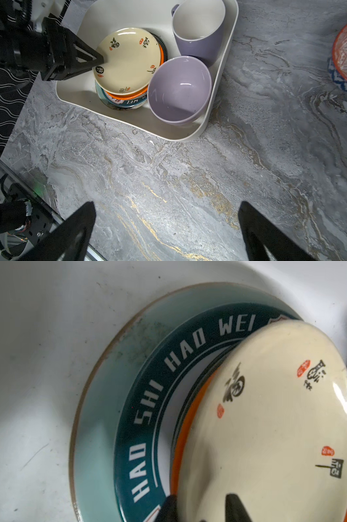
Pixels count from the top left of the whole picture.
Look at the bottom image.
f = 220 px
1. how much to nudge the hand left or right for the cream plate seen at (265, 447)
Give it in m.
0.036 m to the right
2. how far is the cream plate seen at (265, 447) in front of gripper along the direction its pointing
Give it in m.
About 0.035 m
